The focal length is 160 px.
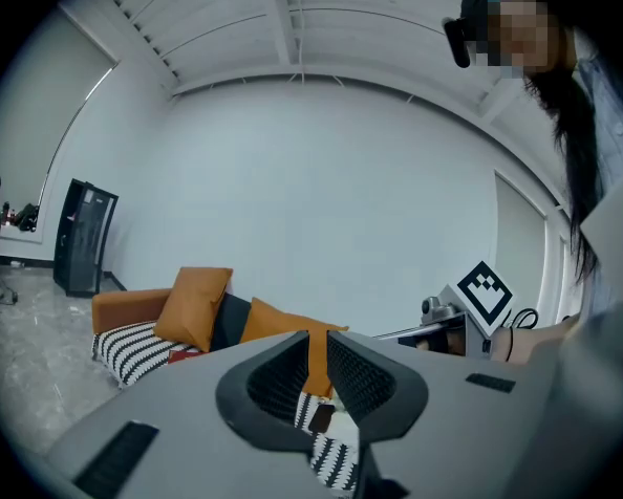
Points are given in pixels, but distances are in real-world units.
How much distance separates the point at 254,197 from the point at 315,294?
0.763 meters

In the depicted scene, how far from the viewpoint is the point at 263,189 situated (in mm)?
1046

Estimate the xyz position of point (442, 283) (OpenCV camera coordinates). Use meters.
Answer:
(0.870, 0.225, 0.858)

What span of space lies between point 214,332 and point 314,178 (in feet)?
3.893

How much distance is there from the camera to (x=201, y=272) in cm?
89.0

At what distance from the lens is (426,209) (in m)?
0.924

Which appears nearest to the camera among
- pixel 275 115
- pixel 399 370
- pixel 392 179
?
pixel 399 370

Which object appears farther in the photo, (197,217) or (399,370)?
(197,217)

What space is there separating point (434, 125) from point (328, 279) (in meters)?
1.655

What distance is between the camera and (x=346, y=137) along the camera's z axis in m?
1.038

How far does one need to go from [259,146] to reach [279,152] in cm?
19.2

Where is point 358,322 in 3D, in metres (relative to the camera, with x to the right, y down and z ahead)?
(0.281, 0.444, 0.886)

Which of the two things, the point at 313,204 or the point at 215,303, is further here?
the point at 313,204

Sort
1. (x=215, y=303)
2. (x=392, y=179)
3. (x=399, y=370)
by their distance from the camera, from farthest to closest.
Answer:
(x=392, y=179) > (x=215, y=303) > (x=399, y=370)

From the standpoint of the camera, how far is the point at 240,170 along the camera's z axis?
1.086 meters

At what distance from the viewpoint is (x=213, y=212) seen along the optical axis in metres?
1.068

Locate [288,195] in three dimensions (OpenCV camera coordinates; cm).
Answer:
(-15.1, -35.9, 102.2)

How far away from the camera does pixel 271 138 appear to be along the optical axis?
1.096 metres

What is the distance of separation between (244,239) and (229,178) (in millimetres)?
513

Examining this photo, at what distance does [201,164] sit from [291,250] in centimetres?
112.4

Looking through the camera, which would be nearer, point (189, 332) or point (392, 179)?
point (189, 332)

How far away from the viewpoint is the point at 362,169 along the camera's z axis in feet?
3.270

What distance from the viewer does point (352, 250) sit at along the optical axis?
941 mm
